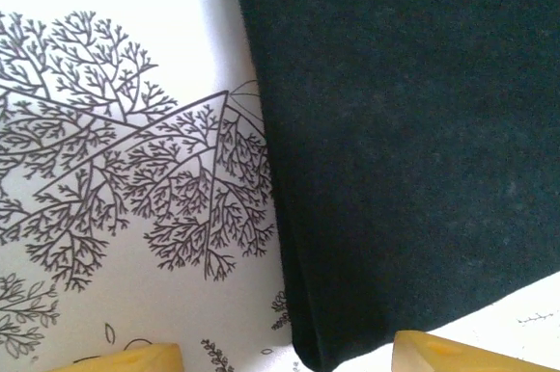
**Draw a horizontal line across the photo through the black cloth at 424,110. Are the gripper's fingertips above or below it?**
below

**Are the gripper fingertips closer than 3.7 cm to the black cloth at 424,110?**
no

